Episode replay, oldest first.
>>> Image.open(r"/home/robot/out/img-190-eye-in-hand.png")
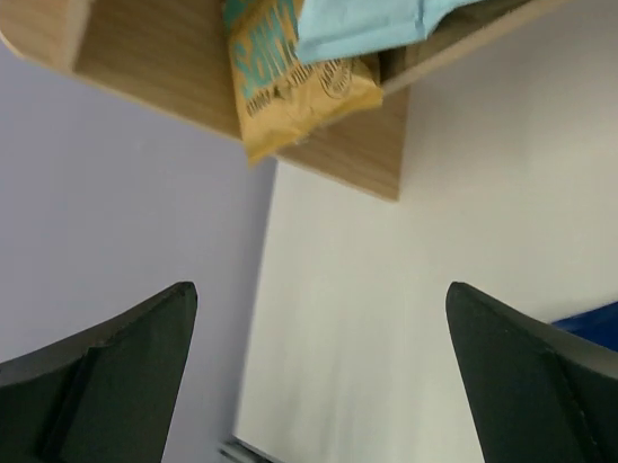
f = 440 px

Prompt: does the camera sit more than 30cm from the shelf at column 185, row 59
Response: Yes

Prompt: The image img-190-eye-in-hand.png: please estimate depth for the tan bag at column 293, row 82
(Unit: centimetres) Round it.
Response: 38cm

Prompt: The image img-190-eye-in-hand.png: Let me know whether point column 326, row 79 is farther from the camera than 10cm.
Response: Yes

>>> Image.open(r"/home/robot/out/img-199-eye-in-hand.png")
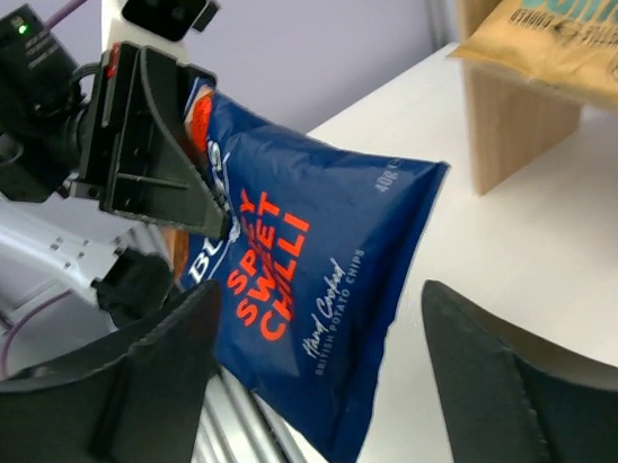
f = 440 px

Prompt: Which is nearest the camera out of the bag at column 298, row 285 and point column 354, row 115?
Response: The bag at column 298, row 285

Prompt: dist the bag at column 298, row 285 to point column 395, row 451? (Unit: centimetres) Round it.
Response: 33cm

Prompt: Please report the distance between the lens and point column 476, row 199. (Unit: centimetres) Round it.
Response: 61cm

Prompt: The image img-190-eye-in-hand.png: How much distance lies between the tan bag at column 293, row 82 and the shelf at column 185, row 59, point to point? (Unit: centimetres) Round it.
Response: 15cm

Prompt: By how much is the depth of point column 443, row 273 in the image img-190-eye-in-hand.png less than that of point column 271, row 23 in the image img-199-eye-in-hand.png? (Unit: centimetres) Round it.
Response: 27cm

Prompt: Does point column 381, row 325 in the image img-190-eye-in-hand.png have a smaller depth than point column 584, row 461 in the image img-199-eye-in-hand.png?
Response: No

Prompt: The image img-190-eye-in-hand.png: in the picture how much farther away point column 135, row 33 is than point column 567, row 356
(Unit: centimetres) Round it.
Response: 35cm

